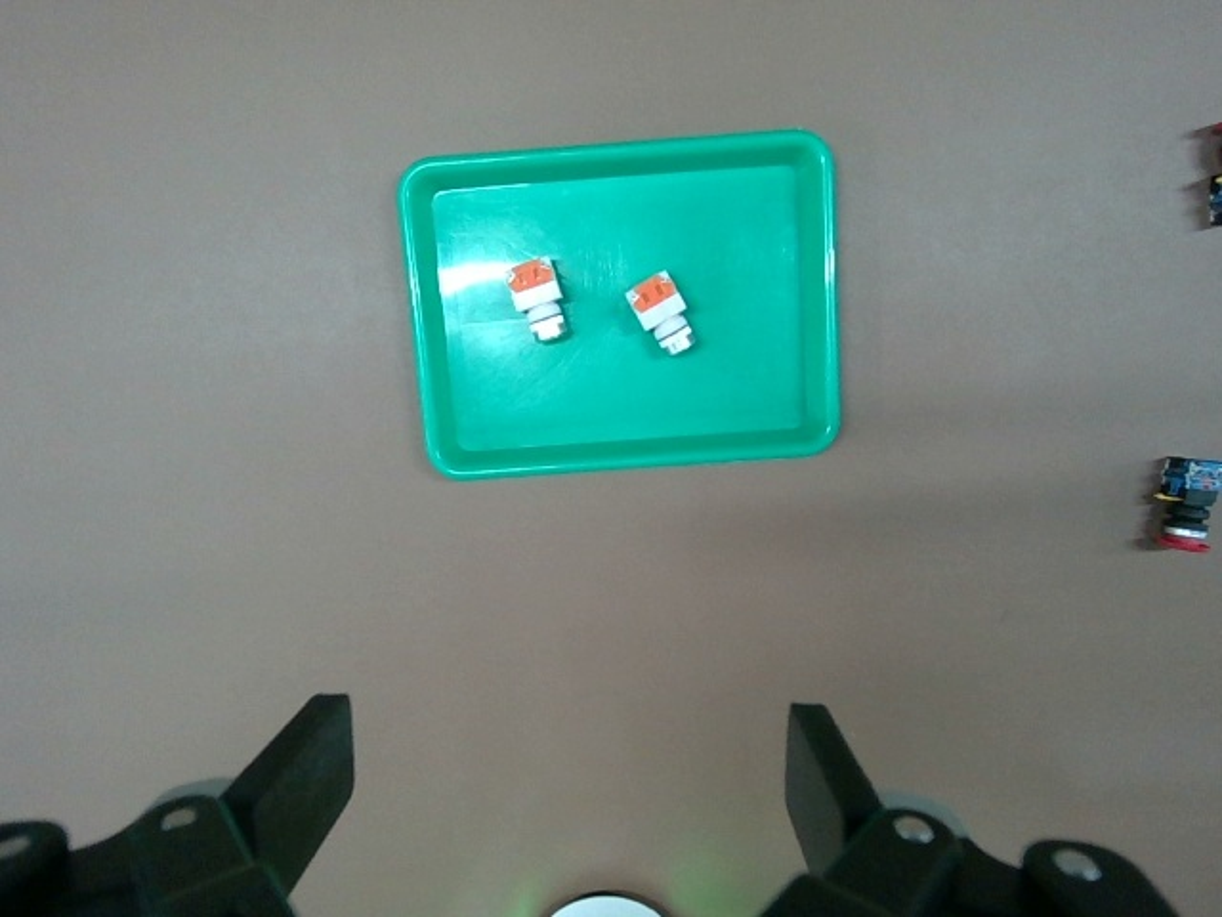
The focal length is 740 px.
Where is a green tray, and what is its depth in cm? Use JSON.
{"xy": [732, 211], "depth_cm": 59.5}
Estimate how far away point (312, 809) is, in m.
0.132
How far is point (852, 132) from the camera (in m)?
0.585
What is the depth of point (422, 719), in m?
0.668
